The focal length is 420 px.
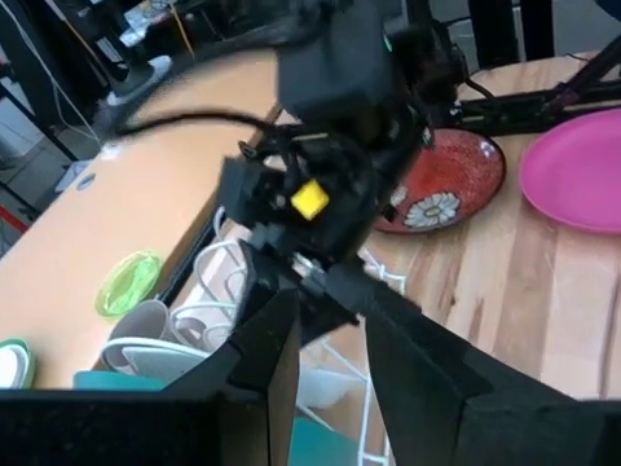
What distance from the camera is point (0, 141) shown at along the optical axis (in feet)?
11.080

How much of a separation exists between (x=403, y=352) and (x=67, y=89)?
159.21 inches

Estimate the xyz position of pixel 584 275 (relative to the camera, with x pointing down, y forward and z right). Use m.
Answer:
(0.044, 0.455, 0.284)

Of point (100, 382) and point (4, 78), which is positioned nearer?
point (100, 382)

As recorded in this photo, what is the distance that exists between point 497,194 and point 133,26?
7.837 ft

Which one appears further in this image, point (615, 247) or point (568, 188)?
point (568, 188)

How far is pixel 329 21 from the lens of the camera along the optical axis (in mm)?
218

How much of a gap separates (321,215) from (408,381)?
0.186 m

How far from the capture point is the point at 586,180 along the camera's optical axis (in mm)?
520

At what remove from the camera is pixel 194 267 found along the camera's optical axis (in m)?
0.749

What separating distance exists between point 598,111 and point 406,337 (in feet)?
1.998

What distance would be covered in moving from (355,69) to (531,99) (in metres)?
0.528

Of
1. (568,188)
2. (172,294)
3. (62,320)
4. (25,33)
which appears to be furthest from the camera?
(25,33)

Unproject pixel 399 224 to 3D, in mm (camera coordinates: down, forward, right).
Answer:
(-11, 590, 121)

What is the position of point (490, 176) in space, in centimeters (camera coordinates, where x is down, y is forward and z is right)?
(-7.4, 57.1, 23.7)

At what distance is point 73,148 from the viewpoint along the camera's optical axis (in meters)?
3.320

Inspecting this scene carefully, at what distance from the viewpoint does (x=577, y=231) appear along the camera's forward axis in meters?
0.489

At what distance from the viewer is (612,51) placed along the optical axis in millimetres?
519

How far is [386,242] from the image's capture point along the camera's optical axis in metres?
0.593

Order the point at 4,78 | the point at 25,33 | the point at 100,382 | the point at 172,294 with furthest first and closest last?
the point at 25,33, the point at 4,78, the point at 172,294, the point at 100,382

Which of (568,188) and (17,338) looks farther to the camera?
(17,338)

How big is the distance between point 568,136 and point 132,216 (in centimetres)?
87.1

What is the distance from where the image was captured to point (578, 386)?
15.36 inches
